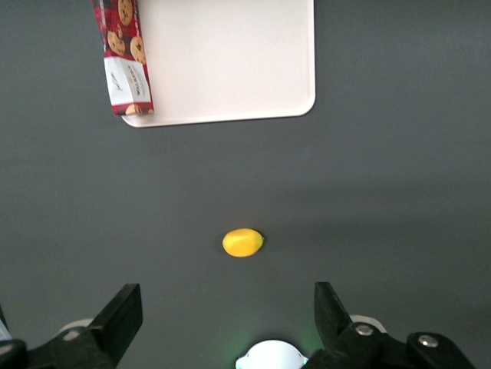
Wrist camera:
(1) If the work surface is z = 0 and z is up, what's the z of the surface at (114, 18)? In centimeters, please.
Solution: 7.5
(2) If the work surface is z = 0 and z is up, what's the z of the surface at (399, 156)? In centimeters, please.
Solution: 0.0
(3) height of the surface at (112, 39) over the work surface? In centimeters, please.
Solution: 8.3
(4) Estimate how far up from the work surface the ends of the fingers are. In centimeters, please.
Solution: 45.1
